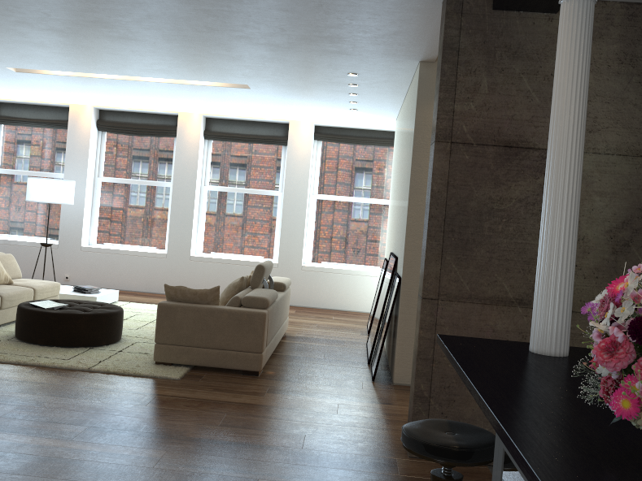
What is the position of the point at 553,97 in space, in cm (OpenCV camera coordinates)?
(110, -67, 341)

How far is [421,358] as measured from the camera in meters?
4.65

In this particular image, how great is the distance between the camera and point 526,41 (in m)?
4.55

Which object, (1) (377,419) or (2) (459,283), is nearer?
(2) (459,283)

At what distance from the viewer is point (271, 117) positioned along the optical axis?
11361mm

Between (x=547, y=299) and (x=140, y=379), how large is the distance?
383 cm

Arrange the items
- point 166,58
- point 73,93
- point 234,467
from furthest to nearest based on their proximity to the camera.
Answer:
point 73,93, point 166,58, point 234,467

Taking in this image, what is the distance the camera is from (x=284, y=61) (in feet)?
23.3

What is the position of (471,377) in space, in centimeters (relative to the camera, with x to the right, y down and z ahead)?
(56, 51, 273)

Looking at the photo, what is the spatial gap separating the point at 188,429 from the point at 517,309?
2.29m

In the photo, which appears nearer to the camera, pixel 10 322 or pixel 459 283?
pixel 459 283

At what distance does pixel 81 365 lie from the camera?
632cm

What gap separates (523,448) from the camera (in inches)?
74.2

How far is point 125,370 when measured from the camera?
6231 mm

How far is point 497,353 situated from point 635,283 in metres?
1.57

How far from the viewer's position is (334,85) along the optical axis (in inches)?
323

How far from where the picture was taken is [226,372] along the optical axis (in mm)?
6613

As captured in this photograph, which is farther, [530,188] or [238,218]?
[238,218]

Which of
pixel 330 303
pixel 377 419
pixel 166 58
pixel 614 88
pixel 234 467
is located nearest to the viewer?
pixel 234 467

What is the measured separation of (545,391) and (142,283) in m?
10.0

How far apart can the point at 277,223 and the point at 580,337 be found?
25.9ft

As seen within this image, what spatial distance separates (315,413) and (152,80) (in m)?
5.19

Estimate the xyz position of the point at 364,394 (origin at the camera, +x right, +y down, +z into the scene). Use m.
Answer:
(0.37, 1.32, 6.24)
